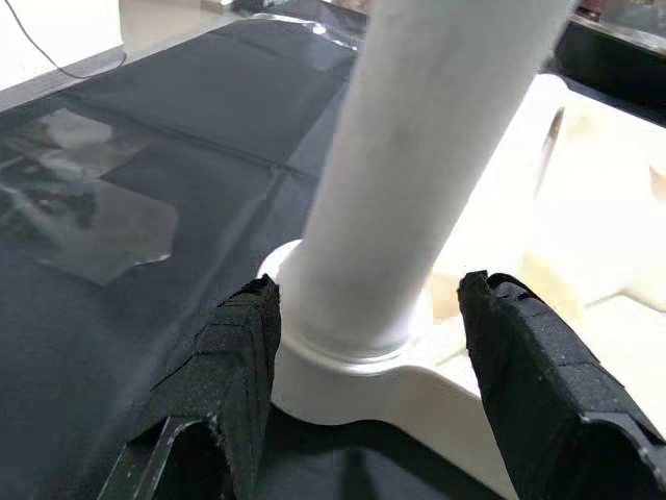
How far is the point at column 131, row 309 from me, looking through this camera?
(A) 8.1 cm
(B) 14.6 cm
B
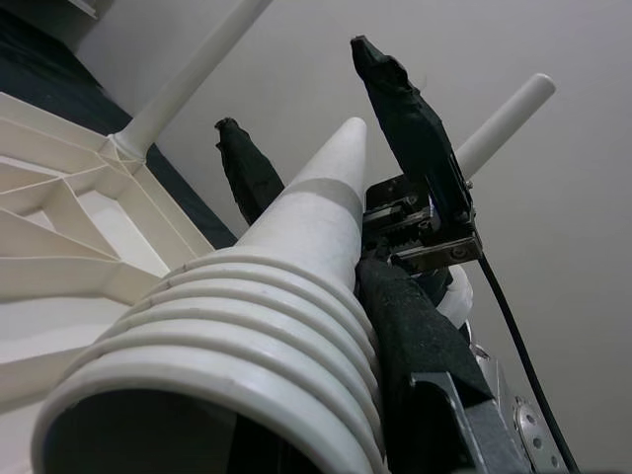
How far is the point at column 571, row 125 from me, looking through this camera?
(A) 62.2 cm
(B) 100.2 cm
A
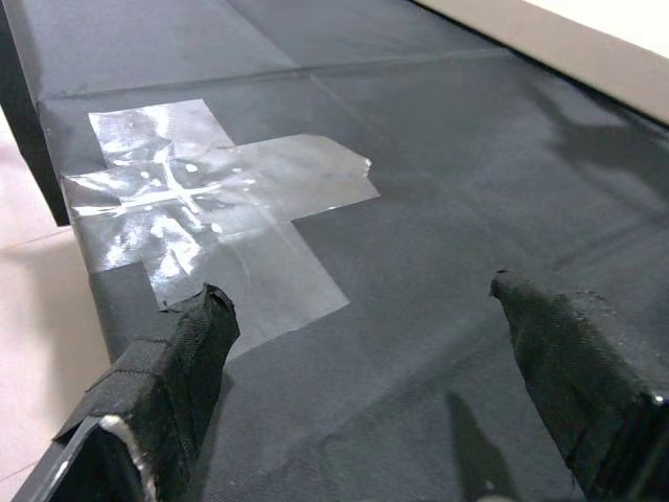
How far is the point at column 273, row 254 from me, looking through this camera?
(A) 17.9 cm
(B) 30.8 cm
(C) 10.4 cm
A
